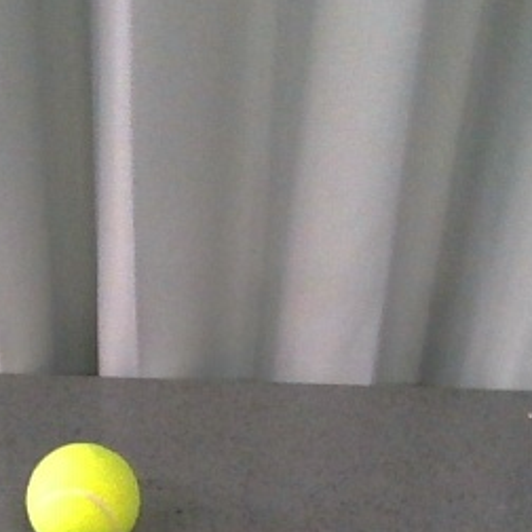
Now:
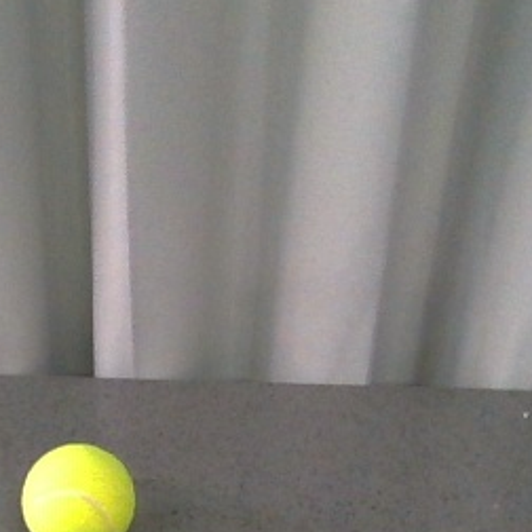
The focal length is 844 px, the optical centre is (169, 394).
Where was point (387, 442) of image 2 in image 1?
[392, 442]
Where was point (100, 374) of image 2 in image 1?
[104, 373]
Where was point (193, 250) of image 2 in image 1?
[198, 249]
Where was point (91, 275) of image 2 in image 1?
[96, 274]
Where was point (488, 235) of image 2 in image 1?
[494, 235]
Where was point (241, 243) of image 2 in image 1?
[246, 243]
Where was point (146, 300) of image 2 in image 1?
[151, 299]
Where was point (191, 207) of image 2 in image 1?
[196, 206]
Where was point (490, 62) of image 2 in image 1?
[497, 61]
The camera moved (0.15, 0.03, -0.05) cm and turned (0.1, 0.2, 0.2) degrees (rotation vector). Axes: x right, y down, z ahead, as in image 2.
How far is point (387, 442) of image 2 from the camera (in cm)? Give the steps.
Match in image 1: (392, 442)
Lens distortion: small
Without the rotation = (392, 442) rotated by (-0.1, -0.2, -0.2) degrees = (389, 443)
Parallax in x = 389 - 387 = 2 px, too small to triangulate
Estimated depth: about 63.5 cm
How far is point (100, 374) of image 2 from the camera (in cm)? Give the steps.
Match in image 1: (104, 373)
Lens distortion: small
Without the rotation = (104, 373) rotated by (-0.1, -0.2, -0.2) degrees = (101, 375)
Parallax in x = 101 - 100 = 1 px, too small to triangulate
Estimated depth: about 72.6 cm
